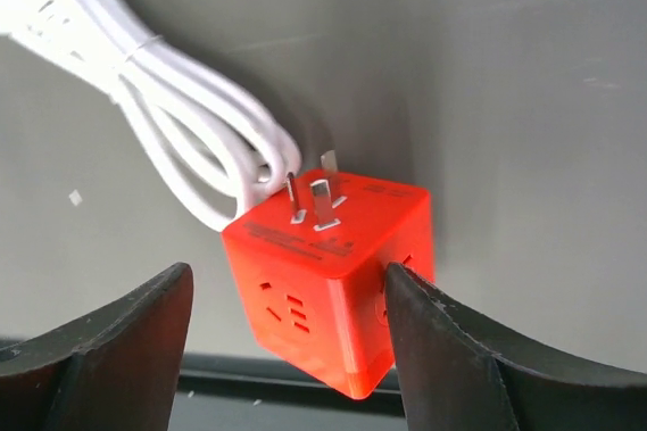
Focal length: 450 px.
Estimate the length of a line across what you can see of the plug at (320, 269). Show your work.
Physical size ~ 8.0 cm
Edges: (279, 358), (365, 177)
Size in the image = sqrt((365 - 279)**2 + (358 - 177)**2) = 200 px
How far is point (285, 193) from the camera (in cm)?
18.2
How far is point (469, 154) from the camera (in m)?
0.183
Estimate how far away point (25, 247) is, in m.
0.297
